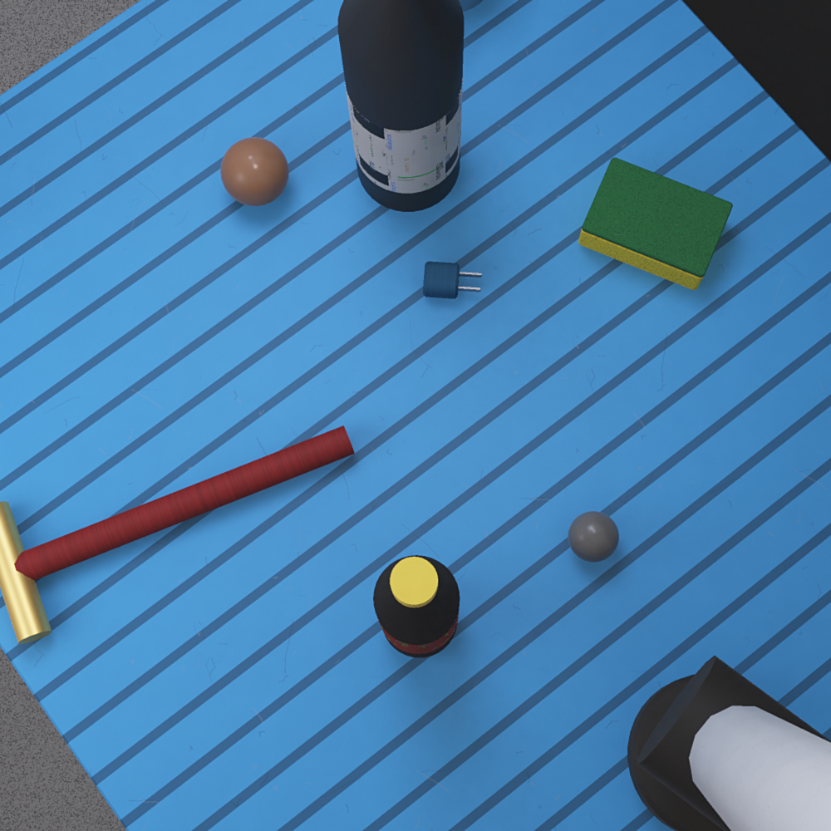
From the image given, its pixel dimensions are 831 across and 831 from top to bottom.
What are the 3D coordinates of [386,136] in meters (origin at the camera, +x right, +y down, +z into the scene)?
(-0.021, -0.209, 1.054)

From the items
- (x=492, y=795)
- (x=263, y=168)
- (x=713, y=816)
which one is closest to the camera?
(x=713, y=816)

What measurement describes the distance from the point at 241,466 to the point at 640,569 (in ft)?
1.070

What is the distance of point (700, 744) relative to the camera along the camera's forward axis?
0.887m

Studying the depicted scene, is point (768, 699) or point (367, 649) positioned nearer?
point (768, 699)

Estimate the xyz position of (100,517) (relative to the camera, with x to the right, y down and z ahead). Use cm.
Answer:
(-25.3, 8.2, 113.1)

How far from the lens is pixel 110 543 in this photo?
43.46 inches

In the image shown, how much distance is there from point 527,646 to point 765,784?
47.3 centimetres

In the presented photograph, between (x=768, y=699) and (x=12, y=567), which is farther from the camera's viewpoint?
(x=12, y=567)

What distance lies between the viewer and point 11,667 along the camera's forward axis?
6.317 feet

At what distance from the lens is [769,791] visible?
2.022 feet

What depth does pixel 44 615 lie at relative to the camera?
1096 millimetres

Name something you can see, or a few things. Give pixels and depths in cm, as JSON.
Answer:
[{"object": "hammer", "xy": [143, 524], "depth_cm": 110.4}]

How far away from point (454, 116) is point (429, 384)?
219mm

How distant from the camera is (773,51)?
151.2 cm

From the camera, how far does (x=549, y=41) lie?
48.31 inches

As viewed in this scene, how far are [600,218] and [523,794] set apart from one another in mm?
459

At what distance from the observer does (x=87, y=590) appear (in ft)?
3.664
